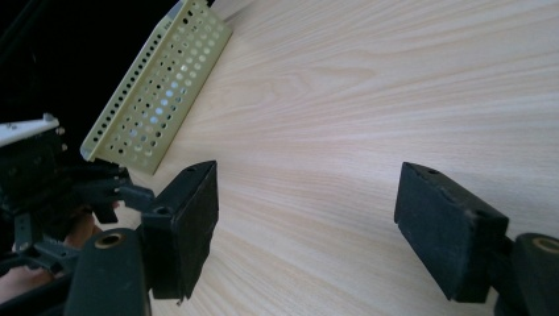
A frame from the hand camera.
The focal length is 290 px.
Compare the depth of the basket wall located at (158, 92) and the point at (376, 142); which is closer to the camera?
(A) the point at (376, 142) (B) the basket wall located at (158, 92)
A
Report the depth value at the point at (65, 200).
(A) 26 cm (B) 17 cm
A
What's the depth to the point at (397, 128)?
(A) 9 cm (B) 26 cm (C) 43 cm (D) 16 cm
D
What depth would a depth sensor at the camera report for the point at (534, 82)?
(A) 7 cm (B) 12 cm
B
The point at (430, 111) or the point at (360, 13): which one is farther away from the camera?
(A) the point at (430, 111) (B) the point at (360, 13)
B
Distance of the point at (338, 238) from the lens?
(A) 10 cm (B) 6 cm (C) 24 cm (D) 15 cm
D
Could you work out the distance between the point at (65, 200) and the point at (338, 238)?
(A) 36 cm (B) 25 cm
B
